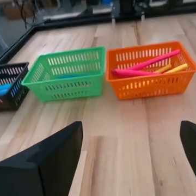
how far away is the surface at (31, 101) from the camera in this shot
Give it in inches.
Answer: Roughly 15.1 in.
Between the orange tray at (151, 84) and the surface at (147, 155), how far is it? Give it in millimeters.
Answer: Roughly 119 mm.
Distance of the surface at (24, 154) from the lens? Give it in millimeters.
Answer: Roughly 67 mm.
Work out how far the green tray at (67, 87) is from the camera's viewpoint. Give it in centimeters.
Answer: Roughly 33.8 cm.
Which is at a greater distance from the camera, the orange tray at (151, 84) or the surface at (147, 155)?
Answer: The orange tray at (151, 84).
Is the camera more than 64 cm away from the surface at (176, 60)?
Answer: Nope.
